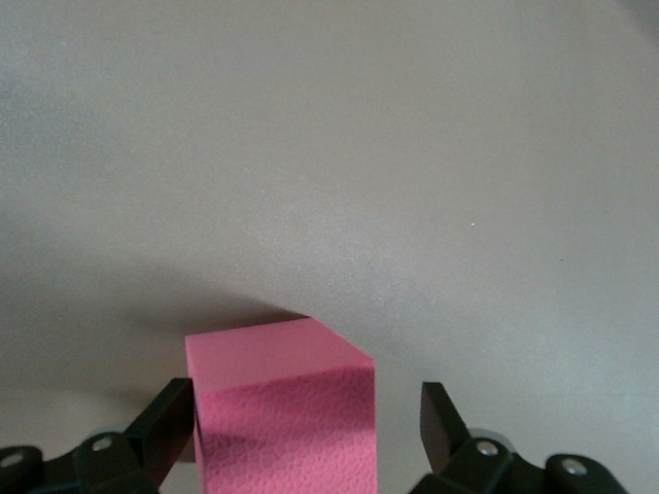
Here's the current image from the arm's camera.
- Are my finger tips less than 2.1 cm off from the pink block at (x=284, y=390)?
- no
